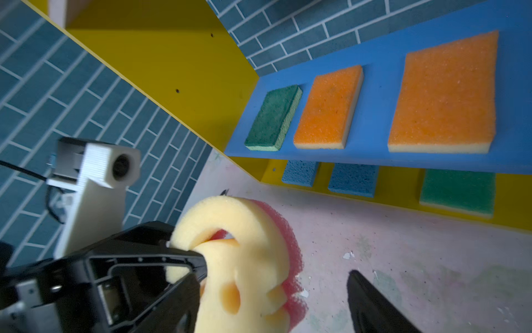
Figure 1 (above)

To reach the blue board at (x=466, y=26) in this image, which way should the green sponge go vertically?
up

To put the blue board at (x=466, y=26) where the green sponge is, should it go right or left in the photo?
left

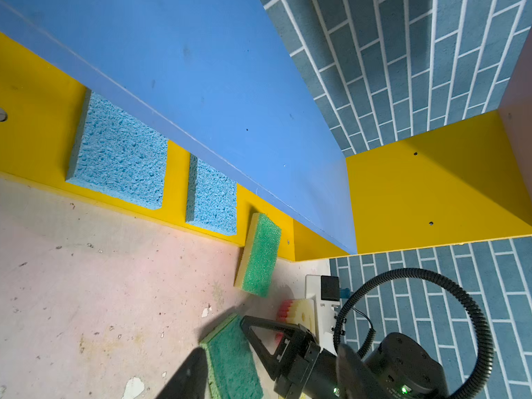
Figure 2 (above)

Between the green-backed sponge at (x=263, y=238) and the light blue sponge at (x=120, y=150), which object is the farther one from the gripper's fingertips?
green-backed sponge

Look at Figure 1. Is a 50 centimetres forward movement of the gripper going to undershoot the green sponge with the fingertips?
No.

